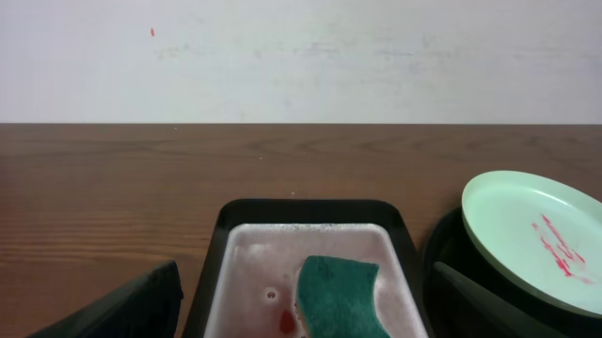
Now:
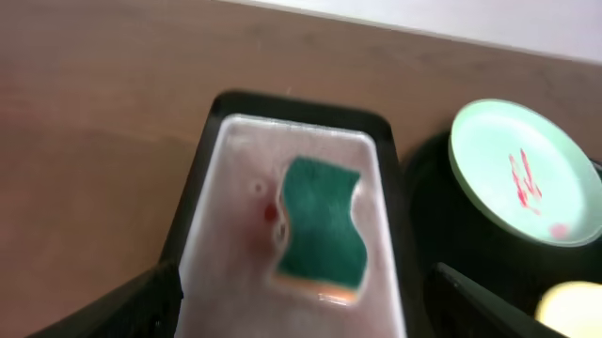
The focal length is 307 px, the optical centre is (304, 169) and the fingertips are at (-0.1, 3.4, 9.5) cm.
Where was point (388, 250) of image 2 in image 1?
out of view
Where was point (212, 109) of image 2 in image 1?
[217, 222]
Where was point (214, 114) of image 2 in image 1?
[221, 227]
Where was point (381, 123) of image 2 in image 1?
[388, 209]
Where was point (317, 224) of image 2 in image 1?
[339, 329]
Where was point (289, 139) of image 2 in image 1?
[298, 240]
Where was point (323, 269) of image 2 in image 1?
out of view
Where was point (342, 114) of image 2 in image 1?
[348, 206]
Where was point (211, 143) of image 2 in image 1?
[219, 256]
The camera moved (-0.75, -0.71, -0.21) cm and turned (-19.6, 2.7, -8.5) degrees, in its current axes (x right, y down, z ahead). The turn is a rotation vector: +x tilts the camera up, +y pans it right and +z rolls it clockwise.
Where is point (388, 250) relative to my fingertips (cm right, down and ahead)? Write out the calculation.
Match in image 1: out of view, so can't triangulate
Depth by eye: about 26.8 cm
Right of the camera = (x - centre x) * depth / focal length = (388 - 304) * 26.8 / 307 = 7.3 cm
Down from the camera = (y - centre y) * depth / focal length = (250 - 169) * 26.8 / 307 = 7.1 cm
Offset = (right, down, depth) - fingertips = (7.3, 7.1, 26.8) - (-0.1, 3.4, 9.5) = (7.4, 3.7, 17.3) cm
Between the fingers? no
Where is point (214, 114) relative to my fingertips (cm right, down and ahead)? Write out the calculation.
Match in image 1: (221, 227)
Lens distortion: small
With the camera's turn undone = (221, 227) rotated by (19.6, -2.7, 8.5) degrees = (205, 107)
Disparity in x = 205 - 214 = -9 px, too small to triangulate
Depth by eye: about 31.5 cm
Right of the camera: about -9.2 cm
Down from the camera: about -5.8 cm
Offset = (right, down, depth) - fingertips = (-9.2, -5.8, 31.5) - (-0.1, 3.4, 9.5) = (-9.1, -9.2, 22.0) cm
Between the fingers? no
